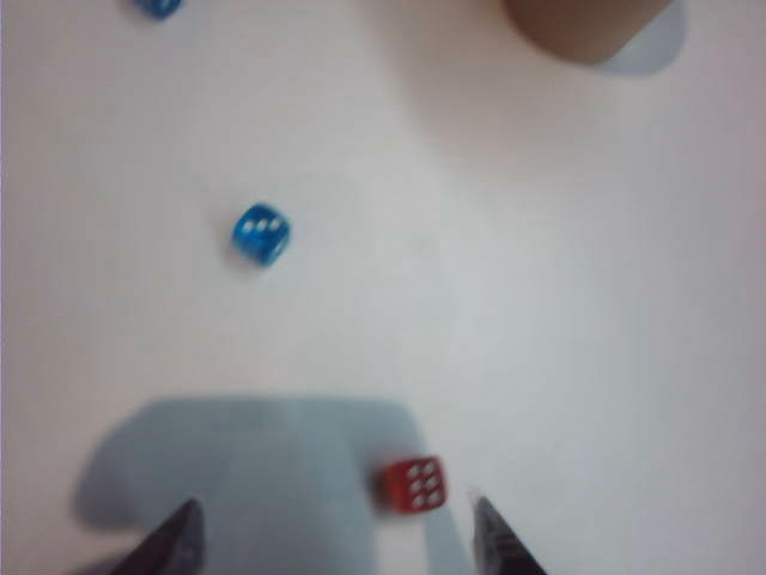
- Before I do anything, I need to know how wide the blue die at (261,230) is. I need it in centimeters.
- 1.3 centimeters
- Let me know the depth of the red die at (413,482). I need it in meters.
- 0.132 meters
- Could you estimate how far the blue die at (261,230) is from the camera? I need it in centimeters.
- 14.1 centimeters
